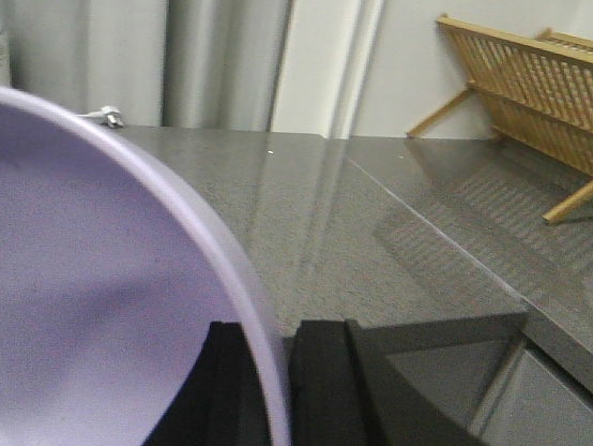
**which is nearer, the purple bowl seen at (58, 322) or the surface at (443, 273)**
purple bowl seen at (58, 322)

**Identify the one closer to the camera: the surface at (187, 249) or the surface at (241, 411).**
surface at (241, 411)

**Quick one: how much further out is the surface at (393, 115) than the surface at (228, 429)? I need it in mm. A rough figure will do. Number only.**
1123

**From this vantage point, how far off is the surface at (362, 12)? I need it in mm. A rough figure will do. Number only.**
1033

